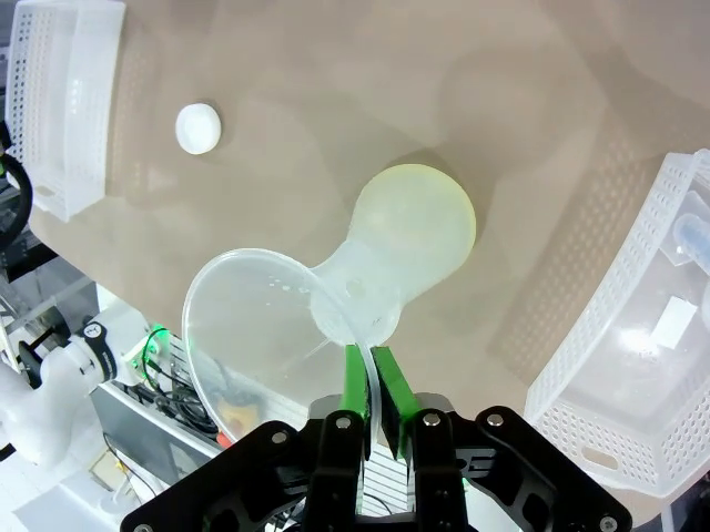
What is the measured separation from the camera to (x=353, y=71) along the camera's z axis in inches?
12.24

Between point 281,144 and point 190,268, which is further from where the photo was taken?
point 190,268

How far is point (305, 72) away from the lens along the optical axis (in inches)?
12.76

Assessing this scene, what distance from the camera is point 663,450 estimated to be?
32.2 centimetres

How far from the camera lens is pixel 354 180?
0.35 metres

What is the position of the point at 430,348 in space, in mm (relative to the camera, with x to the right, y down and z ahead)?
(74, 79, 396)

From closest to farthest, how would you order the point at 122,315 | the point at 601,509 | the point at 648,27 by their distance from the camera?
1. the point at 601,509
2. the point at 648,27
3. the point at 122,315

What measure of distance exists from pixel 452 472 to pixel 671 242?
324 millimetres

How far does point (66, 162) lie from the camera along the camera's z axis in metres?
0.38

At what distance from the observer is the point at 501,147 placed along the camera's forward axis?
0.30 m

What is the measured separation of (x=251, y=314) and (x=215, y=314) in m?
0.02

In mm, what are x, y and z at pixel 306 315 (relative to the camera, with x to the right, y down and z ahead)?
(-23, 20, 183)

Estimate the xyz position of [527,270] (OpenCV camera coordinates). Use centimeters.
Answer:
(14.9, 0.0, 33.2)

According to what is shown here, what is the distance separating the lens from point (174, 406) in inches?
33.28

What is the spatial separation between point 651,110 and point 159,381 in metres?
0.93

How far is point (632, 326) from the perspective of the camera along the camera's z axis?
313 millimetres

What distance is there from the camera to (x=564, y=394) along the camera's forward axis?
14.41 inches

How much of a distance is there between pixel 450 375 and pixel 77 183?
50.4 cm

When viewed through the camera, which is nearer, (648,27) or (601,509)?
(601,509)

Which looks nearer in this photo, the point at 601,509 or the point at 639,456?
the point at 601,509

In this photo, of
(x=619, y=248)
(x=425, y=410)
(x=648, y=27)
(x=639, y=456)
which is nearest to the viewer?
(x=425, y=410)

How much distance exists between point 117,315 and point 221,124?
1.795 ft

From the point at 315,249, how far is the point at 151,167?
231 mm
